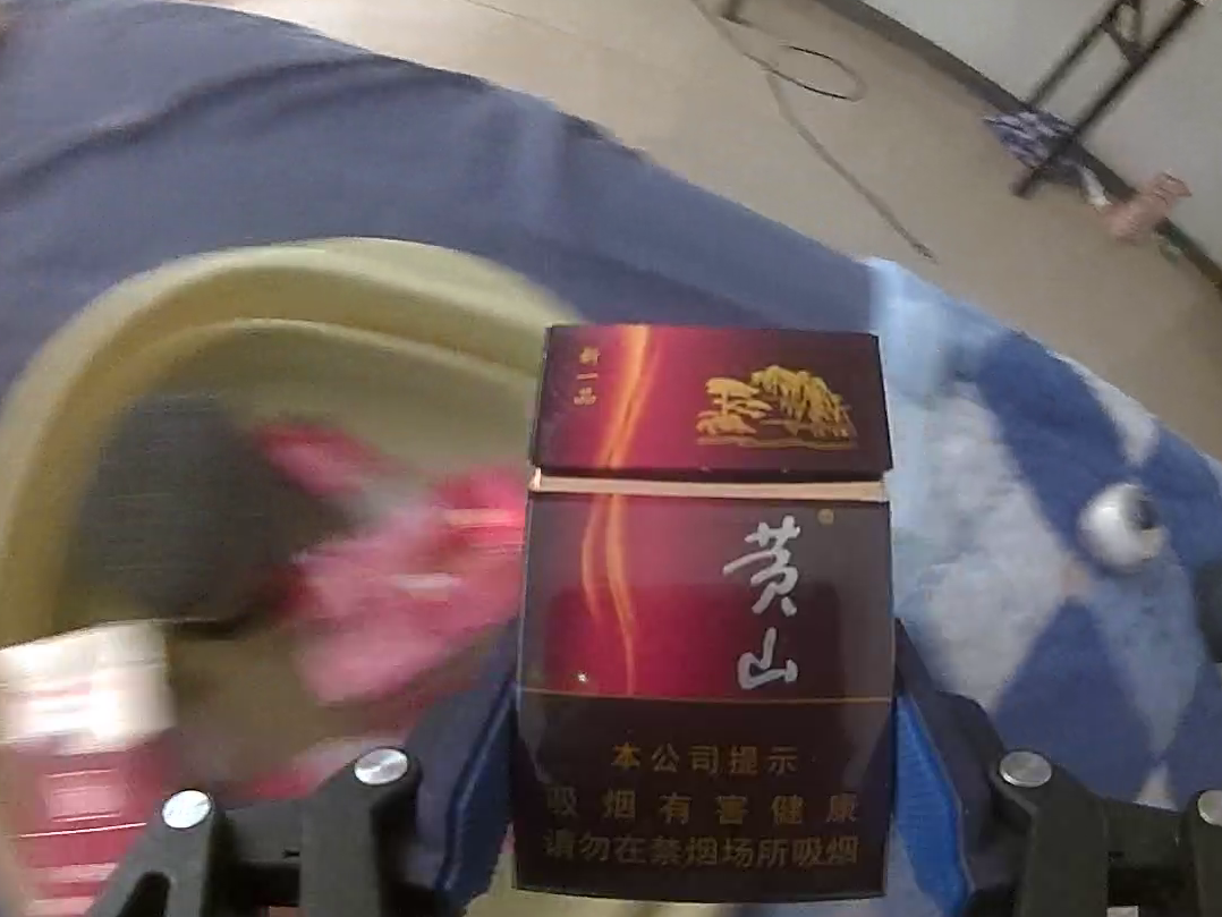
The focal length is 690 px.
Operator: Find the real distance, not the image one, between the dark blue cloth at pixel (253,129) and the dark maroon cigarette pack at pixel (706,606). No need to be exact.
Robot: approx. 32 centimeters
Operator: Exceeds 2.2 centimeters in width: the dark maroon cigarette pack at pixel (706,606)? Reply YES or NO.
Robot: YES
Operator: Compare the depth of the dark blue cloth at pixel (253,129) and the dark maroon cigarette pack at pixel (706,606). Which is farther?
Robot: the dark blue cloth
